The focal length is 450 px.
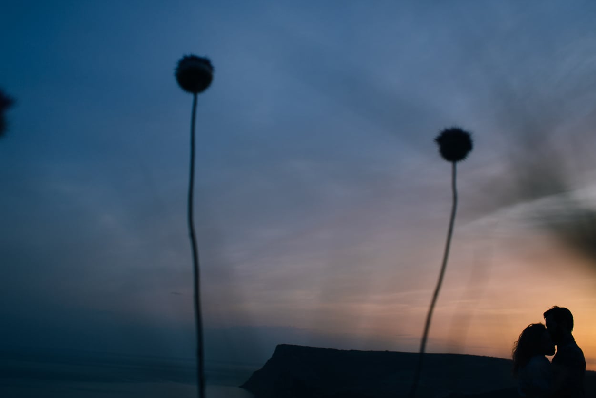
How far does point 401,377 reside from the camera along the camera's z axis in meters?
75.7

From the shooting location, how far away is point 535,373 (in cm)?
493

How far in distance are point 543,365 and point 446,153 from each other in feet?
10.2

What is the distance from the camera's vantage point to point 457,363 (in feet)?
250

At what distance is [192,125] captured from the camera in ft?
20.3

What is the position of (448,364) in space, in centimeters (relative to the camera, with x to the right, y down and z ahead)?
(2584, 2833, 7733)

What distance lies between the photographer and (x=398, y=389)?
66.1 m

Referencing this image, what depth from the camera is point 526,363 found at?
513 cm

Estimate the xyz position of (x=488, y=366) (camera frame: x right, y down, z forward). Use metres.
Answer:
(30.30, 26.55, 71.54)

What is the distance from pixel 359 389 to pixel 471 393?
17.8m

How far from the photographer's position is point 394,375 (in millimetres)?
78759

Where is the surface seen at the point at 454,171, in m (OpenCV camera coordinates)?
(2.01, -0.36, 5.73)

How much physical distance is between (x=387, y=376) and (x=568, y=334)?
79.5m

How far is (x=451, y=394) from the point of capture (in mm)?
56614

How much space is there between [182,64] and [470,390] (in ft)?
216

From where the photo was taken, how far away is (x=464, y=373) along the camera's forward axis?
6974 cm
